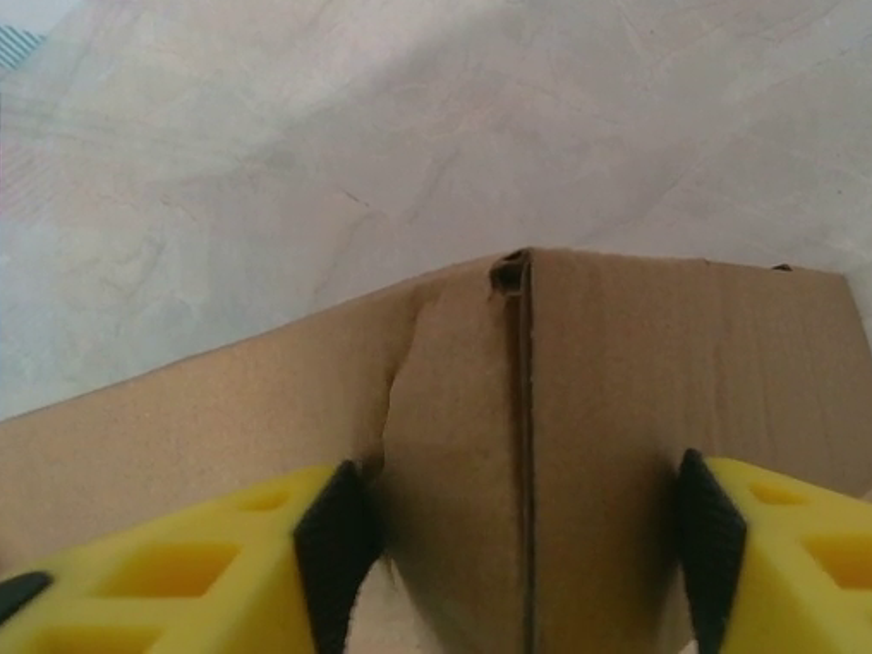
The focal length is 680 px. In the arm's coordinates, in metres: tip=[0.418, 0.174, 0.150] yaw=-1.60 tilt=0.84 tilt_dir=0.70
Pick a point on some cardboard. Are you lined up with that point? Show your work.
Cardboard: at (519, 397)
Where the gripper would land if it went straight down: (516, 498)
Offset right in the image ~ 0.010 m
Offset up in the image ~ 0.015 m
Image right, in the arm's axes = (cos(yaw), sin(yaw)) = (cos(-1.60), sin(-1.60)) = (-0.029, -1.000)
Image up, in the arm's axes = (-sin(yaw), cos(yaw)) = (1.000, -0.029)
Move = offset right * image right + offset up * image up = 0.010 * (-0.029, -1.000) + 0.015 * (1.000, -0.029) = (0.015, -0.010) m
Goal = tip + move = (0.418, 0.174) + (0.015, -0.010) = (0.433, 0.164) m
Length of the move = sqrt(0.015**2 + (-0.010)**2) = 0.018 m
Lined up (within 0.02 m)? 0.018 < 0.02, so yes
